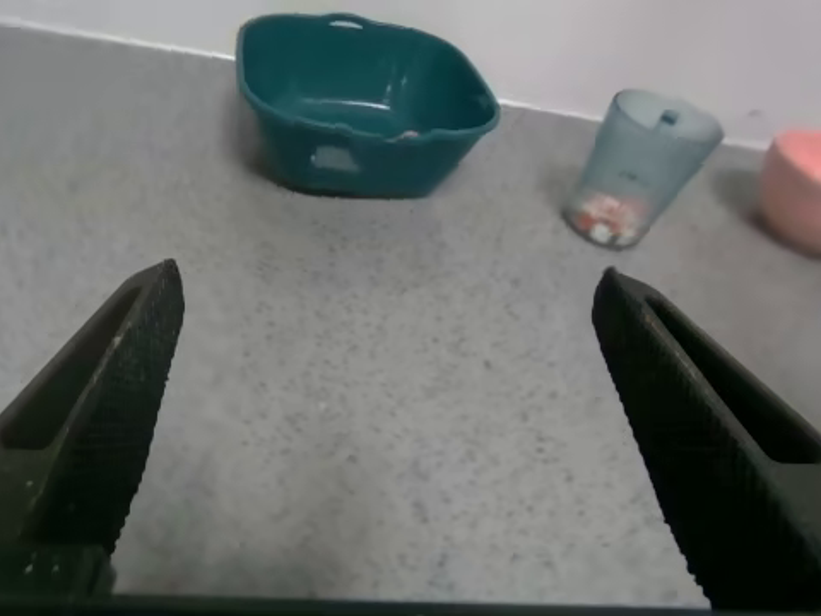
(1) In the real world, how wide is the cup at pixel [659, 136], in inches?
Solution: Roughly 3.0 inches.
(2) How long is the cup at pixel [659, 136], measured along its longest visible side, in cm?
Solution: Roughly 14.0 centimeters.
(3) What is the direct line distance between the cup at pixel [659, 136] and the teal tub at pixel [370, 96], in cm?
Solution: Roughly 27.0 centimeters.
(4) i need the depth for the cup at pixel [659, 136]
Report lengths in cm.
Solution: Roughly 42.3 centimeters.
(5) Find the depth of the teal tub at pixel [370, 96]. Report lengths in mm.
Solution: Roughly 564 millimeters.
